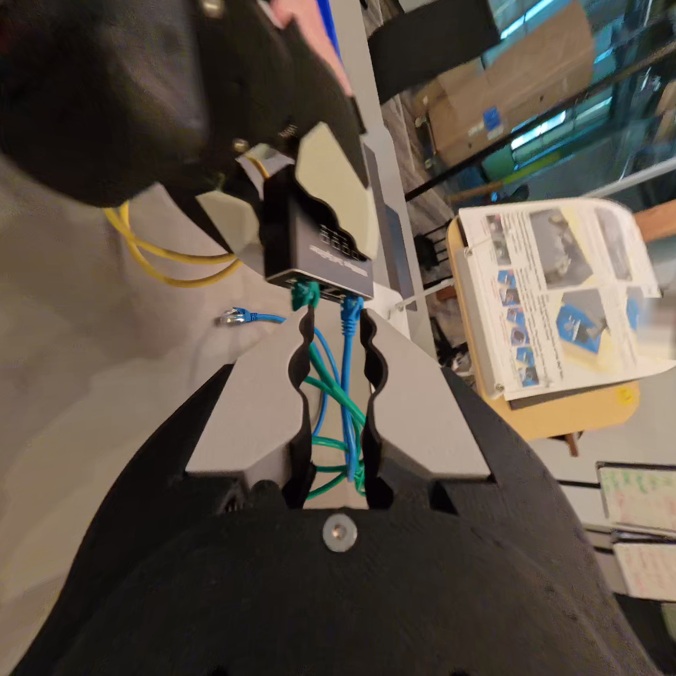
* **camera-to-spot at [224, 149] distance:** 133 millimetres
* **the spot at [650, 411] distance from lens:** 3236 millimetres
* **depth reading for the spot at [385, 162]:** 723 millimetres
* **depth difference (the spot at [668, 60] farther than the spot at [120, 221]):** 2924 millimetres
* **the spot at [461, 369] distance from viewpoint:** 3061 millimetres
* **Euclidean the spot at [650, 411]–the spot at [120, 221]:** 4886 millimetres
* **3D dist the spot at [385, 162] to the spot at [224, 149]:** 712 millimetres
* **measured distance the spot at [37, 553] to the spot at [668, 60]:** 5806 millimetres
